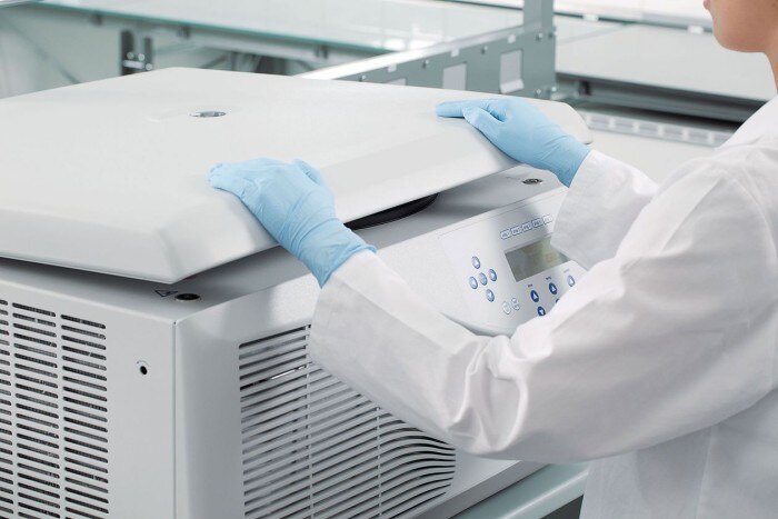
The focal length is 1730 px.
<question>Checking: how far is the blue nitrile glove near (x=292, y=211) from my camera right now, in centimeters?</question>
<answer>Approximately 172.9 centimeters.</answer>
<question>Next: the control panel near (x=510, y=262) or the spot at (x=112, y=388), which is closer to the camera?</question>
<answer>The spot at (x=112, y=388) is closer.</answer>
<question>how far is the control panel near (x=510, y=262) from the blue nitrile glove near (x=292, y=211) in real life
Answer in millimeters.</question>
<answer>Somewhere around 359 millimeters.</answer>
